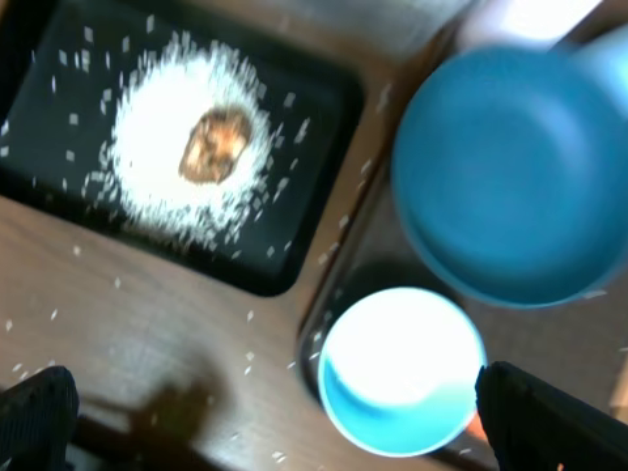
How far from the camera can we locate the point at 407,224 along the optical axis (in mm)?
340

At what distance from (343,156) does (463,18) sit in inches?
6.19

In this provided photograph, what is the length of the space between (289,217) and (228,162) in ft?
0.22

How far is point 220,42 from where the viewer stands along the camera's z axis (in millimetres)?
346

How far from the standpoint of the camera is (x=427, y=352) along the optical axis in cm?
36.3

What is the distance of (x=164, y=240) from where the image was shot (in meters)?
0.33

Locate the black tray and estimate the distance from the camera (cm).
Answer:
[26, 118], 31.9 cm

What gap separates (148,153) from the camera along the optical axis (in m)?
0.33

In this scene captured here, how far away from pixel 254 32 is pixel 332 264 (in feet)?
0.68

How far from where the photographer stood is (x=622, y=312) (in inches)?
15.46

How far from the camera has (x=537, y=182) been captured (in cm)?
38.0

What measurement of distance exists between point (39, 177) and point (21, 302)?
101 mm

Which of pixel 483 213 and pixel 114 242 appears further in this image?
pixel 483 213

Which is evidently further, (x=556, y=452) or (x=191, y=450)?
(x=191, y=450)

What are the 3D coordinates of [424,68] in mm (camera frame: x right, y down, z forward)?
(94, -144, 374)

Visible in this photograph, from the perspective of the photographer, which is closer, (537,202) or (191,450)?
(191,450)

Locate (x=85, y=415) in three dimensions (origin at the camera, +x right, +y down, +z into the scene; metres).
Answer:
(-0.181, 0.143, 0.320)

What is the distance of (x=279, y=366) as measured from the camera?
0.34m
